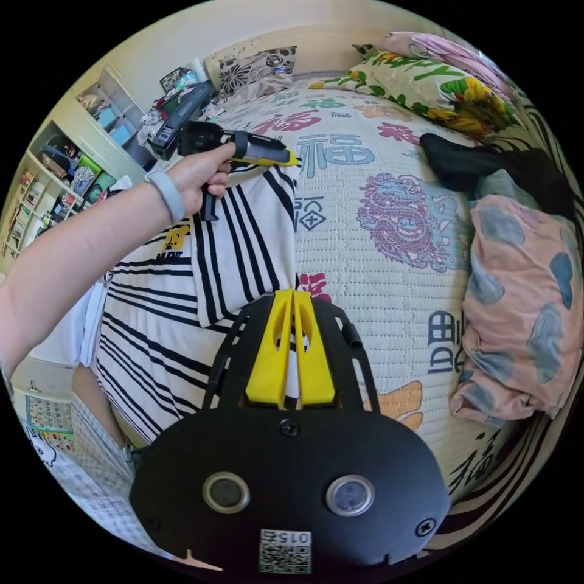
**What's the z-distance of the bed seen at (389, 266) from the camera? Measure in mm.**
~144 millimeters

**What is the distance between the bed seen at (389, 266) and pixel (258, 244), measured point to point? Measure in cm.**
~13.7 centimeters

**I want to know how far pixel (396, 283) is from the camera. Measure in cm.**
~13.9 centimeters

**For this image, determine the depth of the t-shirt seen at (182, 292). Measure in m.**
~0.195 meters

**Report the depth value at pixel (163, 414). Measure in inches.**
~6.2 inches

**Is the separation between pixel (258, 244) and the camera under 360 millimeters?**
yes

